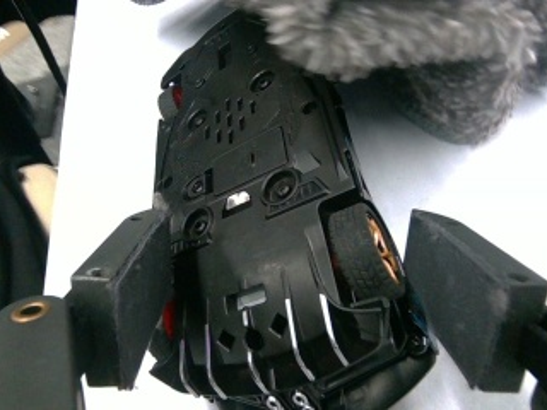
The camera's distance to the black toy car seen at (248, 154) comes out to 4 inches.
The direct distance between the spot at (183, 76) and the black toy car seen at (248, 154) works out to 3 inches.
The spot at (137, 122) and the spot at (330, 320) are 6 inches apart.
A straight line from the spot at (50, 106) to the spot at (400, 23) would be 54 inches long.
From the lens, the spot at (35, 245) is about 10 inches away.
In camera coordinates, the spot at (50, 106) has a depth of 46 inches.
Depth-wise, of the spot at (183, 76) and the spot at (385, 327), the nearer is the spot at (385, 327).
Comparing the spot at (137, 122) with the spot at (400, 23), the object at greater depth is the spot at (137, 122).
